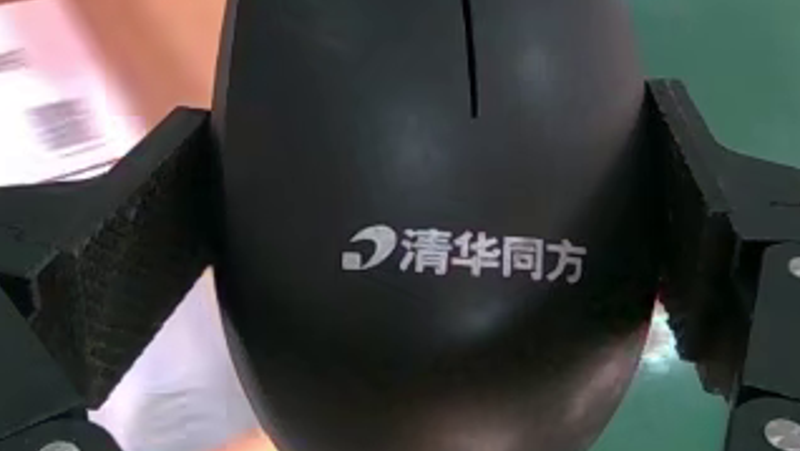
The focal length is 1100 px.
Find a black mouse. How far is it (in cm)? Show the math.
Location: (446, 102)
Edge pixels: (221, 160), (648, 146)
Apparent size = sqrt((648 - 221)**2 + (160 - 146)**2) = 427 px
Physical size ~ 5.5 cm
Depth = focal length * physical size / apparent size = 1100 * 5.5 / 427 = 14.2 cm
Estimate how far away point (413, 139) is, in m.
0.13
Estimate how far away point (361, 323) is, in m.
0.12
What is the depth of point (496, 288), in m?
0.12
